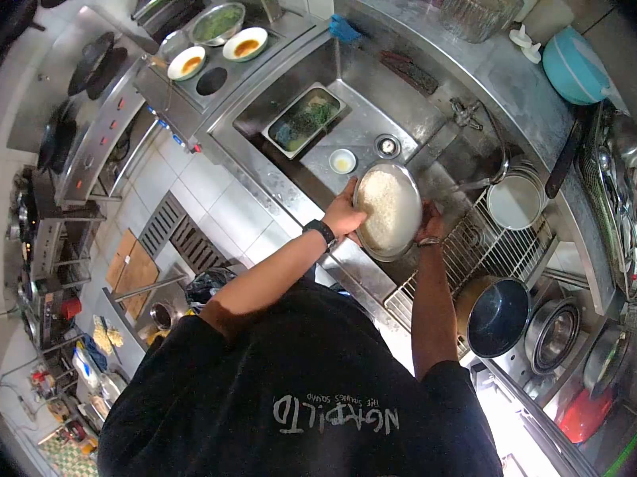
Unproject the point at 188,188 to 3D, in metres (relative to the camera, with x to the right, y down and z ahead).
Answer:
(-0.881, -0.337, 1.466)

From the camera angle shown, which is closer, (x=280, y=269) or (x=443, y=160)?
(x=280, y=269)

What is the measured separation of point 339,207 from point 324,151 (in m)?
0.54

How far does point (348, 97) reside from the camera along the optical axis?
91.4 centimetres

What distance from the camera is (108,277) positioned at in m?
1.54

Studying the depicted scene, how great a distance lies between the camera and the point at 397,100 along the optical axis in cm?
75.4

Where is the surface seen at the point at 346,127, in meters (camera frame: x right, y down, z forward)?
(0.111, -0.446, 0.910)

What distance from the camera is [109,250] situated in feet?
5.02

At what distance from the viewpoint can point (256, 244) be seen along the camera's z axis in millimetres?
1500

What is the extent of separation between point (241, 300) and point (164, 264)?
1.52 m

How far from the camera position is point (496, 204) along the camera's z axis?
1.830 ft

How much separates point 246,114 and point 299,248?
1.880 ft

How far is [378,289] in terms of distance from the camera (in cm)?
65.4

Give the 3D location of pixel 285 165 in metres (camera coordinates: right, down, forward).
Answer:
(-0.132, -0.290, 0.934)

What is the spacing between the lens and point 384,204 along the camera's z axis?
0.58m

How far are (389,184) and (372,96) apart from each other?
51.6 cm

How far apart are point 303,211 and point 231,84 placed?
49.0 cm

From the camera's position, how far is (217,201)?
4.669 feet

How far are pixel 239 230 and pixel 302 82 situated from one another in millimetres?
978

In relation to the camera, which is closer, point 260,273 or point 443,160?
point 260,273
